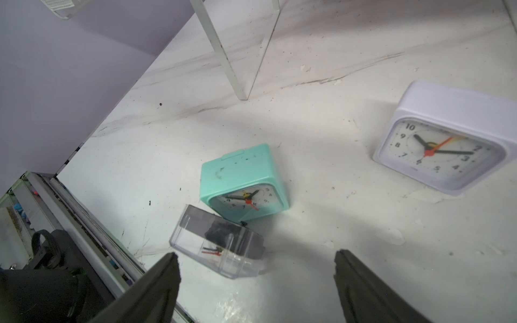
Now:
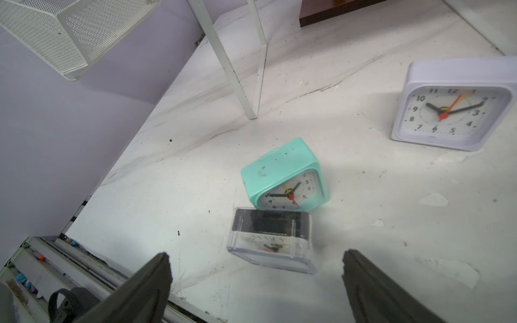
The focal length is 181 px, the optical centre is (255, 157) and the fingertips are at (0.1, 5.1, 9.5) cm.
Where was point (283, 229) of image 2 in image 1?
[221, 239]
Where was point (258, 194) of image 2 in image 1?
[209, 196]
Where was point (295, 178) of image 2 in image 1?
[250, 188]
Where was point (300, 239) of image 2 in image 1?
[231, 254]
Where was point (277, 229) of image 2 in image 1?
[215, 238]
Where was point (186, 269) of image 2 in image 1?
[149, 238]
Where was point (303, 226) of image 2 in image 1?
[240, 241]
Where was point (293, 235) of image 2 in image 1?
[227, 248]
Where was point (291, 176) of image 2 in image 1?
[244, 186]
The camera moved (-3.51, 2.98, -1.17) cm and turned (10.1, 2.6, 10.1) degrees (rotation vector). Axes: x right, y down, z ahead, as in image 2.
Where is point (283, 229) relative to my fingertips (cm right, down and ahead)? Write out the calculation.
In image 1: (221, 239)
Lens distortion: small
With the camera's turn undone = (221, 239) rotated by (-10.1, -2.6, -10.1) degrees = (228, 288)
Disparity in y = 288 − 229 = 59 px
Pixels from centre = 288 − 157 = 131 px
Depth = (focal length × move down − pixels from centre × move ahead) / disparity = (181 × 2.98 − 131 × (-1.17)) / 59 = (539.38 − (-153.27)) / 59 = 692.65 / 59 = 11.7 cm
Right of the camera ≈ 1.8 cm
Down from the camera ≈ 4.3 cm
Offset = (right, down, depth) − fingertips = (1.8, 4.3, 11.7) − (0.1, 5.1, 9.5) = (1.7, -0.8, 2.2) cm
Between the fingers? no
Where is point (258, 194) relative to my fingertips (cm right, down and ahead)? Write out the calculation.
In image 1: (209, 196)
Lens distortion: small
With the camera's turn undone = (209, 196) rotated by (-10.1, -2.6, -10.1) degrees = (208, 241)
Disparity in x = 208 − 258 = -50 px
Pixels from centre = 208 − 255 = -47 px
Depth = (focal length × move right − pixels from centre × move ahead) / disparity = (181 × (-3.51) − (-47) × (-1.17)) / (-50) = (-635.31 − 54.99) / (-50) = -690.3 / (-50) = 13.8 cm
Right of the camera ≈ 0.2 cm
Down from the camera ≈ 2.6 cm
Offset = (right, down, depth) − fingertips = (0.2, 2.6, 13.8) − (0.1, 5.1, 9.5) = (0.1, -2.5, 4.3) cm
Between the fingers? no
